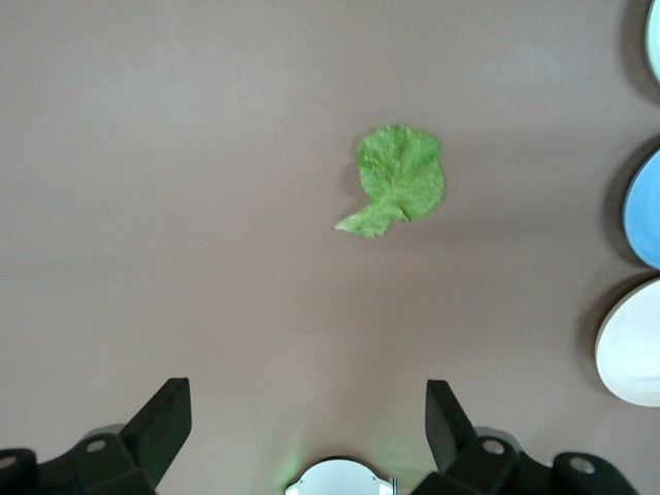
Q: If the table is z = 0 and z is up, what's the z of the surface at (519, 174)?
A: Its height is 0 millimeters.
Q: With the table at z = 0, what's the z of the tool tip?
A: The tips are 397 millimeters up.
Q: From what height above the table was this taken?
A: The camera is at 533 millimeters.
